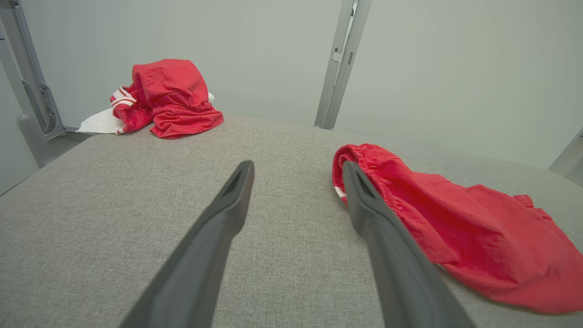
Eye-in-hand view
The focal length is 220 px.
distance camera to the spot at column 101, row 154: 11.8 in
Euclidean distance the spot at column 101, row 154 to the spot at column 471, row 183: 22.7 in
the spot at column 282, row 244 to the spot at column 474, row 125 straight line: 35.2 in
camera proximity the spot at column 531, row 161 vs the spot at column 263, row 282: the spot at column 263, row 282
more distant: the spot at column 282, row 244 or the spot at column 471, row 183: the spot at column 471, row 183
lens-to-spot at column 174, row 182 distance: 10.4 in
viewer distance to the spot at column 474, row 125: 30.7 in
